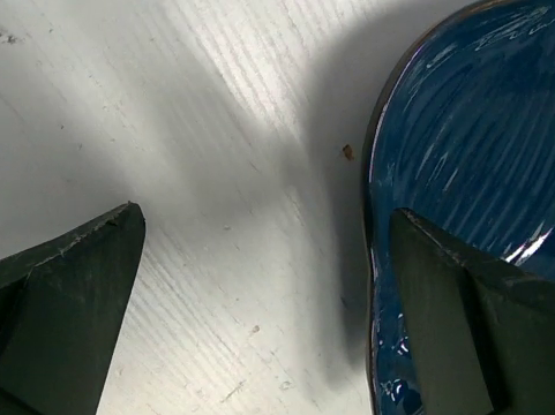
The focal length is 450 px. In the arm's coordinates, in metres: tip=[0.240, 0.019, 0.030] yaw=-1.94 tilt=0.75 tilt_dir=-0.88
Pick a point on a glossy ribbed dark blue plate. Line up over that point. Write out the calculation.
Glossy ribbed dark blue plate: at (512, 131)
Where the gripper would land: (244, 200)
Gap right in the image ~ 0.111 m
Gap up in the image ~ 0.020 m
Image right, in the arm's axes = (cos(yaw), sin(yaw)) = (cos(-1.94), sin(-1.94)) = (-0.361, -0.933)
Image up, in the arm's axes = (-sin(yaw), cos(yaw)) = (0.933, -0.361)
Move = gap right * image right + gap up * image up = 0.111 * (-0.361, -0.933) + 0.020 * (0.933, -0.361) = (-0.021, -0.111) m
Target = tip + move = (0.240, 0.019) + (-0.021, -0.111) = (0.219, -0.092) m
Length of the move = sqrt((-0.021)**2 + (-0.111)**2) = 0.113 m
Already lined up (within 0.02 m)? 0.113 >= 0.02, so no
